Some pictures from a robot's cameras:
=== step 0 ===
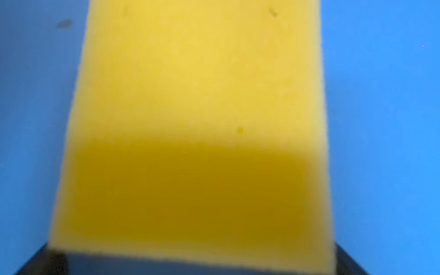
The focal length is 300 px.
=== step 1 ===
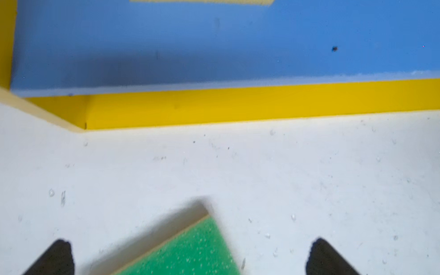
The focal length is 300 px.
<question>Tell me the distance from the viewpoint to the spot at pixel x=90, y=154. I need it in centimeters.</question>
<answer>It's about 26 cm away.</answer>
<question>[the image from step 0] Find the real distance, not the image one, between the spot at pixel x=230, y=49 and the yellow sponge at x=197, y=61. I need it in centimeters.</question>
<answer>Best guess: 1 cm.</answer>
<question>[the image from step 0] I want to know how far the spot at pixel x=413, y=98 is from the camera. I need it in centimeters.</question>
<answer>12 cm.</answer>
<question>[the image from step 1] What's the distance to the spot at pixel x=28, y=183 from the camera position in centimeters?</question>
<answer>Somewhere near 25 cm.</answer>
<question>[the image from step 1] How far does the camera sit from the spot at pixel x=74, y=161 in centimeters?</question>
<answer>25 cm, roughly.</answer>
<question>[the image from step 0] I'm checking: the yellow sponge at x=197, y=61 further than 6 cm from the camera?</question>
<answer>yes</answer>
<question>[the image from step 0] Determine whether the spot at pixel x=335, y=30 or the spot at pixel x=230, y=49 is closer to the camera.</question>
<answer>The spot at pixel x=230, y=49 is nearer the lens.</answer>
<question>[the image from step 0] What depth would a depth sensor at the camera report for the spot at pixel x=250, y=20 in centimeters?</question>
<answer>Somewhere near 9 cm.</answer>
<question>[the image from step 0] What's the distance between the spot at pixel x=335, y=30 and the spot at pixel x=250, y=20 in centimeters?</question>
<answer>Estimated: 5 cm.</answer>
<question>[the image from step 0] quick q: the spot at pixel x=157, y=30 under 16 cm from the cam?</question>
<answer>yes</answer>
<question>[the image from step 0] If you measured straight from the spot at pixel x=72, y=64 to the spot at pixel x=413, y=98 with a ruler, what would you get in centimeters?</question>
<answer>They're about 13 cm apart.</answer>
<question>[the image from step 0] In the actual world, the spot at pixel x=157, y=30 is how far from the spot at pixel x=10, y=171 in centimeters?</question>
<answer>That's roughly 7 cm.</answer>
